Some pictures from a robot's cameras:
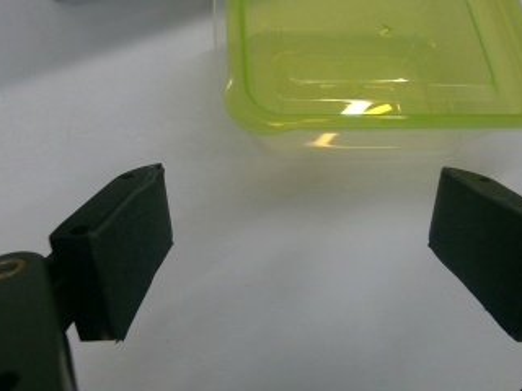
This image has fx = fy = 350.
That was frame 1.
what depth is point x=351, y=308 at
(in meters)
about 0.164 metres
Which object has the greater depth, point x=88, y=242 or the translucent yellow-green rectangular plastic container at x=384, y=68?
the translucent yellow-green rectangular plastic container at x=384, y=68
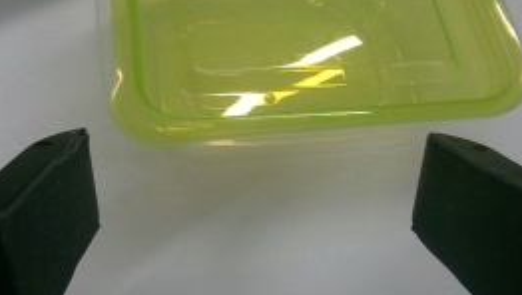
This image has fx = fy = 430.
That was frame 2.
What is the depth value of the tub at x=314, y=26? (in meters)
about 0.223 metres
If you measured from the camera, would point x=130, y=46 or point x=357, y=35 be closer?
point x=130, y=46
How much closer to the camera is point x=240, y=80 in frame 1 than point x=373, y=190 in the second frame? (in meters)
0.049 metres
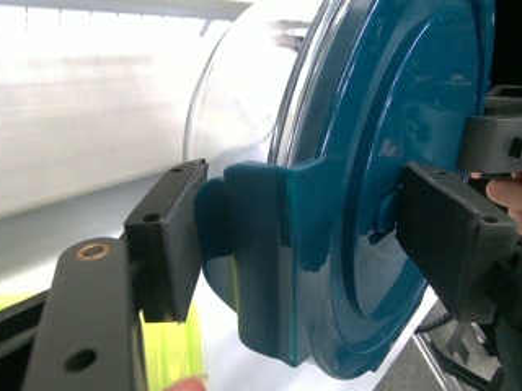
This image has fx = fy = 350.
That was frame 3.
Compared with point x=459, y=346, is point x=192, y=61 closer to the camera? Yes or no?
yes
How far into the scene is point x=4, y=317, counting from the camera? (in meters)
about 0.067 metres
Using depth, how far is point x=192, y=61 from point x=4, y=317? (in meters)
about 0.396 metres
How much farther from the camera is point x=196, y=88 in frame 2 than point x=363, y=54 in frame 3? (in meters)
0.114 metres
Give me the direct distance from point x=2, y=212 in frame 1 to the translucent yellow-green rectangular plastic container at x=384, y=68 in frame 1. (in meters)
about 0.220 metres
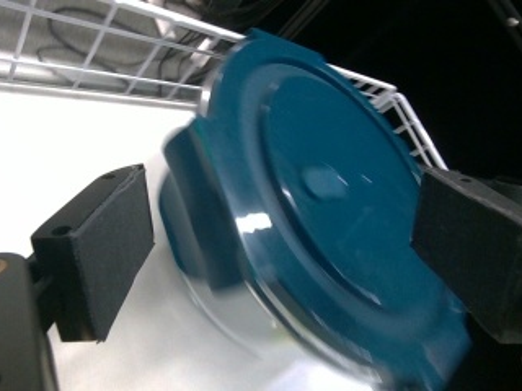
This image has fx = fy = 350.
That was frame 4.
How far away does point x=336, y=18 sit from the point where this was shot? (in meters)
about 1.248 metres
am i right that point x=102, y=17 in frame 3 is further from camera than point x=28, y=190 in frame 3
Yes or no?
yes
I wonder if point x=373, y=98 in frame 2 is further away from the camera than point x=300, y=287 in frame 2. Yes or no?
yes
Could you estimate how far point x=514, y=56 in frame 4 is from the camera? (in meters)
about 0.984 metres
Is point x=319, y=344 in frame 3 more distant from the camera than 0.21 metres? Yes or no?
no
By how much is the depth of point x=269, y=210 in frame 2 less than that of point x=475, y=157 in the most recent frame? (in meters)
0.923 metres
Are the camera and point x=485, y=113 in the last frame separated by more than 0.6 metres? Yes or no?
yes
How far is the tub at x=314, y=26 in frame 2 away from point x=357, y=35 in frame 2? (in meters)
about 0.023 metres
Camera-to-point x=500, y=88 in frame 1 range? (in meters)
about 0.163 metres
